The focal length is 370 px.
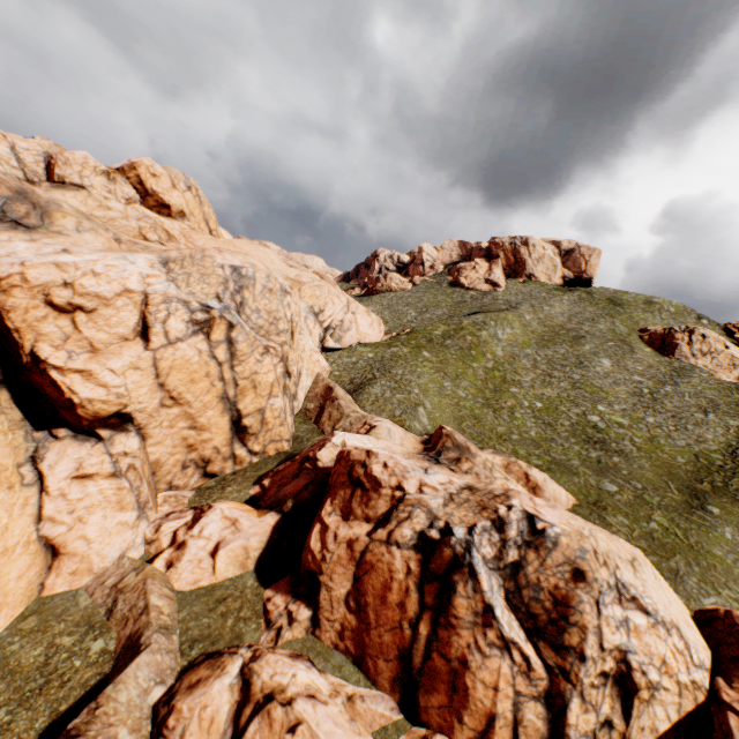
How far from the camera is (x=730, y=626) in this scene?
14805mm

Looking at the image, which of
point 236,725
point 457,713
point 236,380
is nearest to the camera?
point 236,725

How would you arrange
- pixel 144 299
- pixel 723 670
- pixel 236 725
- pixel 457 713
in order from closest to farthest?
pixel 236 725
pixel 457 713
pixel 723 670
pixel 144 299

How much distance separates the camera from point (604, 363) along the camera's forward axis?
178 ft

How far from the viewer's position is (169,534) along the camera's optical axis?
1967 cm

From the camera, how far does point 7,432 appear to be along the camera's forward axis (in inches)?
719

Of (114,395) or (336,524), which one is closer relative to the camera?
(336,524)

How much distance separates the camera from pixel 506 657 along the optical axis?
13.1m

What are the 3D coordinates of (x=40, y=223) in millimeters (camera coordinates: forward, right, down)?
(25609, -22768, -10124)

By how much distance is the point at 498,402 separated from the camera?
4294cm

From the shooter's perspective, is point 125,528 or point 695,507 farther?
point 695,507

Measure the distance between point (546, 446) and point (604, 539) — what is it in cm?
2045

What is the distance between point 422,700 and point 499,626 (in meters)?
3.85

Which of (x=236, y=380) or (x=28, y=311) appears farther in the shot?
(x=236, y=380)

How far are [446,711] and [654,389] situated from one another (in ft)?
164

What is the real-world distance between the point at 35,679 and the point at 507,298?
8181 cm

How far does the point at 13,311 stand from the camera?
17609mm

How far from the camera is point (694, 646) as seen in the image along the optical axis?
14.2m

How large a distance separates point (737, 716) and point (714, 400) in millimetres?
45513

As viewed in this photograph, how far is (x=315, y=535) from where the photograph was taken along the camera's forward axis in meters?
18.1

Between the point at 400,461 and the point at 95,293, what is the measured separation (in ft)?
60.5

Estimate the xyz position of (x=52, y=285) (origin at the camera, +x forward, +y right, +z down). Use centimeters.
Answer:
(1816, -1557, -411)

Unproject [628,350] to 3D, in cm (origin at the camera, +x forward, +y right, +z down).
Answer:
(5919, 4152, -305)
